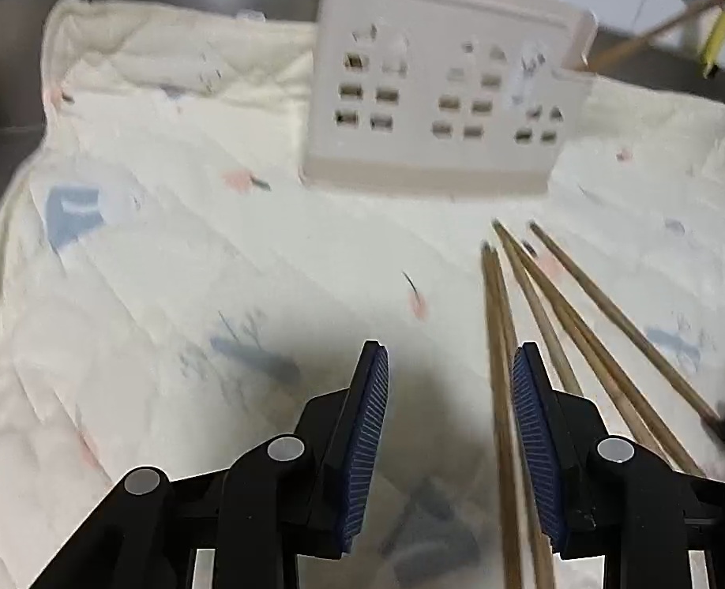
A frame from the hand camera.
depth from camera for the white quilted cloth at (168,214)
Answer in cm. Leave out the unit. 28.3
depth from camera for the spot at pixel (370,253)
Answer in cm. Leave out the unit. 29.2
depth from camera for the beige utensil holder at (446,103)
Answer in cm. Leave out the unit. 28.2
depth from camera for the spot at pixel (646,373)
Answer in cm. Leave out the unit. 25.2
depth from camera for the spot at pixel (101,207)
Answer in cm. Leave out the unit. 27.0
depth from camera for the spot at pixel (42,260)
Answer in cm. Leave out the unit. 23.9
